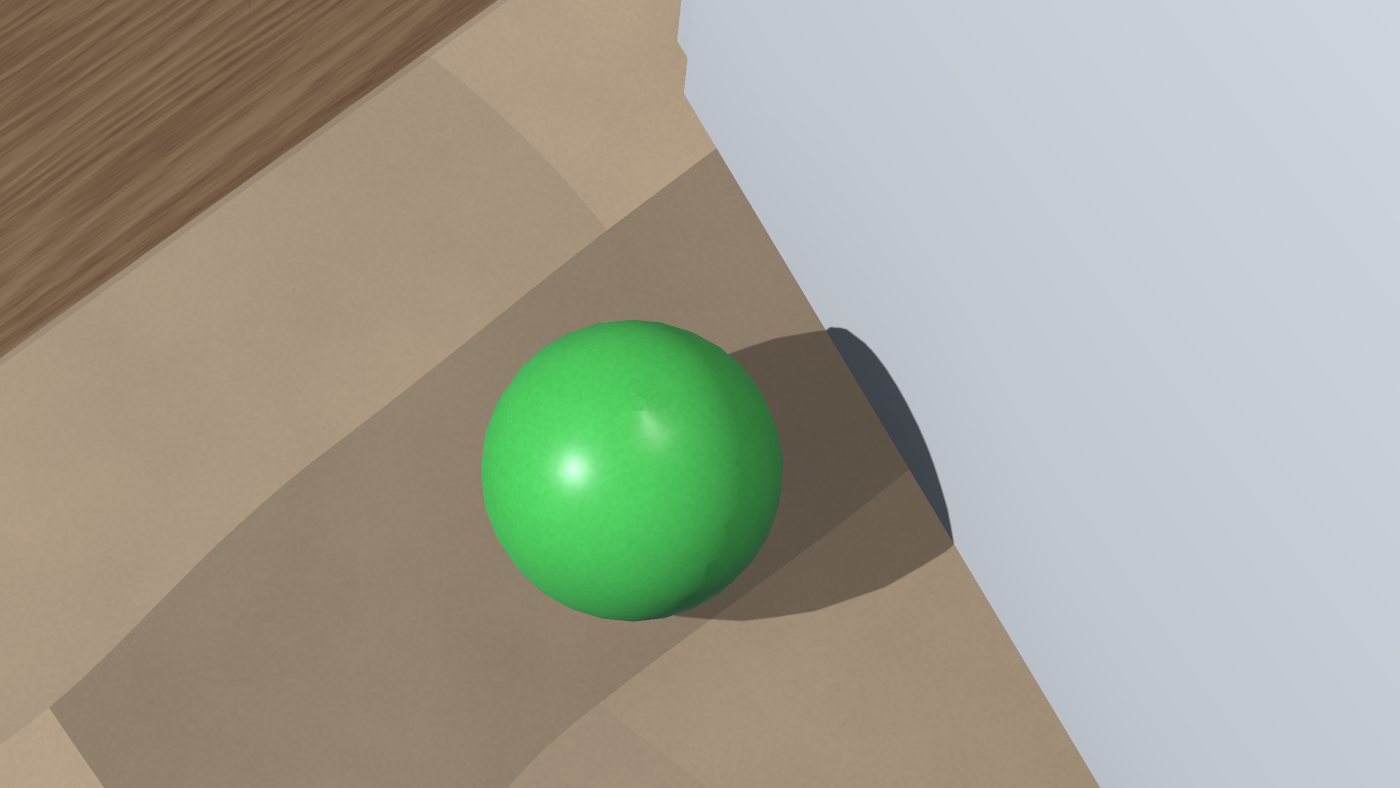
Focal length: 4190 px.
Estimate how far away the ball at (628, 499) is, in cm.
58.9
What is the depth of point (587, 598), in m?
0.585
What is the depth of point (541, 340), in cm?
62.7
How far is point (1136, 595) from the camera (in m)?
0.553
